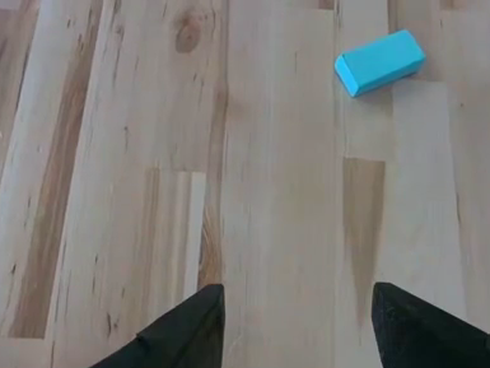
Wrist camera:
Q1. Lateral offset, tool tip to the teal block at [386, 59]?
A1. Right: 3.0 inches.

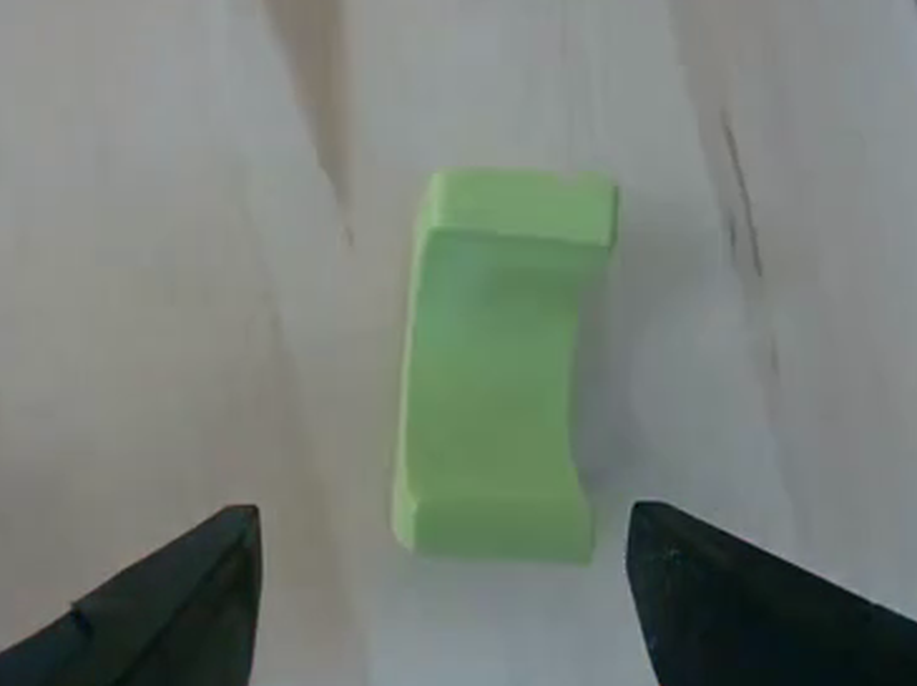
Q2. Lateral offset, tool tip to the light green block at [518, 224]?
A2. Right: 0.5 inches.

